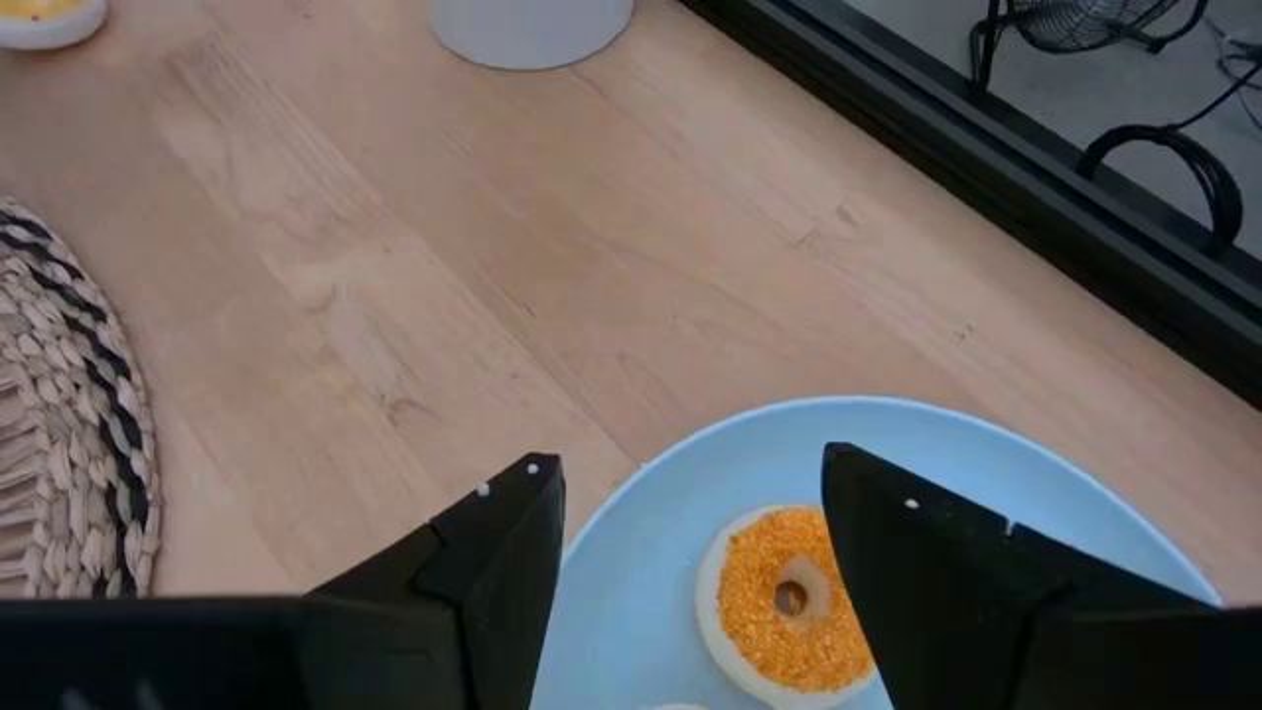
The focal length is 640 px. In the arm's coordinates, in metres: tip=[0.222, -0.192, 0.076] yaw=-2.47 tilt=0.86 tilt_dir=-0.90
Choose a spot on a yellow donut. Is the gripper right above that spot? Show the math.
Yellow donut: pixel (781, 632)
Going straight down, the gripper lands at: (675, 560)
Error right in the picture ≈ 0.024 m
Error up in the picture ≈ -0.019 m
Picture right, in the arm's axes = (cos(yaw), sin(yaw)) = (cos(-2.47), sin(-2.47)) = (-0.783, -0.622)
Picture up, in the arm's axes = (-sin(yaw), cos(yaw)) = (0.622, -0.783)
Move = error right · picture right + error up · picture up = 0.024 · (-0.783, -0.622) + (-0.019) · (0.622, -0.783) = (-0.031, 0.000) m
New position = tip + move = (0.222, -0.192) + (-0.031, 0.000) = (0.191, -0.192) m
Length of the move = √((-0.031)² + 0.000²) = 0.031 m
Lined up (within 0.02 m)? 0.031 ≥ 0.02, so no
